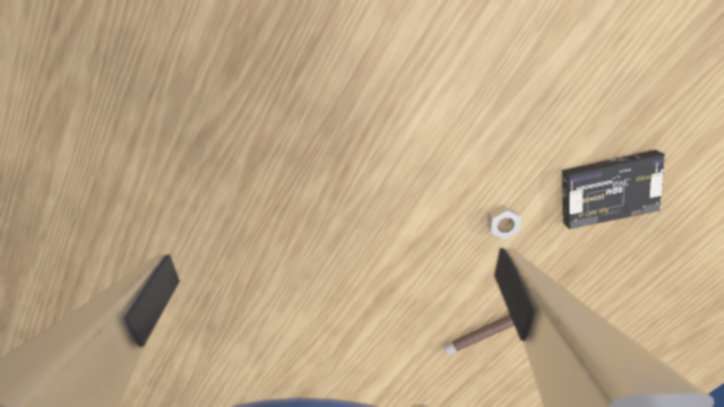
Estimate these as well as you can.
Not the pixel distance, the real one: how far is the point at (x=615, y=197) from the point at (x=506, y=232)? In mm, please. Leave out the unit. 74
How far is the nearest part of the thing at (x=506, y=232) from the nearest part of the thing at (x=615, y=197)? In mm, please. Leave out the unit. 32
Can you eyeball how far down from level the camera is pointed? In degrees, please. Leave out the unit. 65
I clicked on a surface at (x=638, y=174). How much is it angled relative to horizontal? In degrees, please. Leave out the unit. 0
